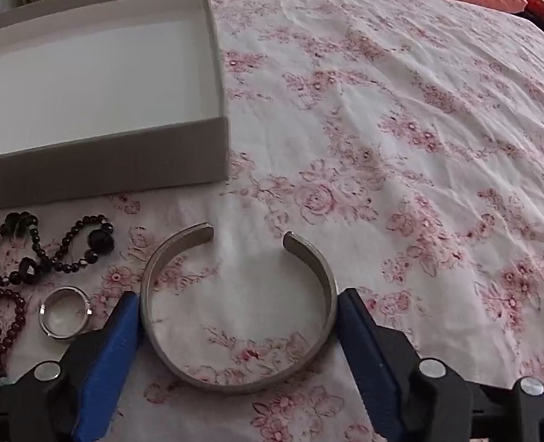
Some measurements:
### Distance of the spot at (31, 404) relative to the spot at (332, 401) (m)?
0.088 m

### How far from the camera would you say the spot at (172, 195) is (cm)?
15.2 cm

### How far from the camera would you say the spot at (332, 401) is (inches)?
4.2 in

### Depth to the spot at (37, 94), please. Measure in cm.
19.2 cm

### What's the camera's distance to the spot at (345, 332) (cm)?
10.8 cm

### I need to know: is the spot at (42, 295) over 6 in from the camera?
no

